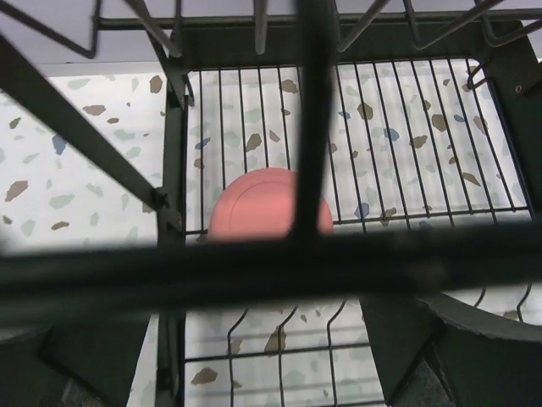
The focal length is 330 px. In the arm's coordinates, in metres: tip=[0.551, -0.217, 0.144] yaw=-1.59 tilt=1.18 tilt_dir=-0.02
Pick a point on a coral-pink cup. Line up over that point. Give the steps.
Coral-pink cup: pixel (250, 209)
Going straight down, the gripper lands at: (263, 287)
Gap right in the picture ~ -0.003 m
Gap up in the picture ~ 0.021 m
Picture right, in the arm's axes = (cos(yaw), sin(yaw)) = (cos(-1.59), sin(-1.59)) = (-0.019, -1.000)
Picture up, in the arm's axes = (-sin(yaw), cos(yaw)) = (1.000, -0.019)
Move = gap right * picture right + gap up * picture up = -0.003 * (-0.019, -1.000) + 0.021 * (1.000, -0.019) = (0.021, 0.003) m
New position = tip + move = (0.551, -0.217) + (0.021, 0.003) = (0.572, -0.214) m
Distance to move = sqrt(0.021**2 + 0.003**2) = 0.021 m
Already lined up (within 0.02 m)? 0.021 >= 0.02, so no
